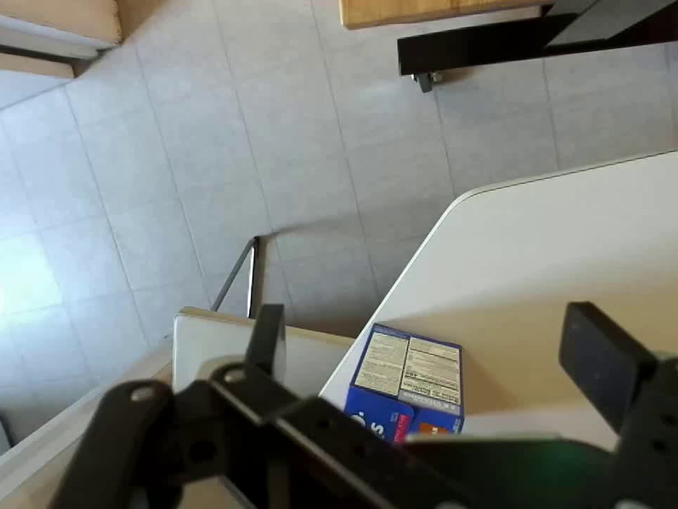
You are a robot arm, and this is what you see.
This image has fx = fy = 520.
> Quick check: how far is pixel x=503, y=150 from pixel x=152, y=324, in m? Format: JSON
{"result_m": 1.06}
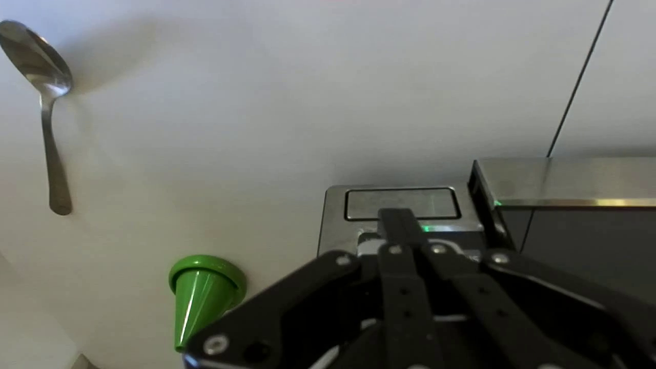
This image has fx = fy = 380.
> Quick check: how far is pixel x=593, y=117 from pixel x=162, y=134, in m? Format: JSON
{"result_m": 0.28}
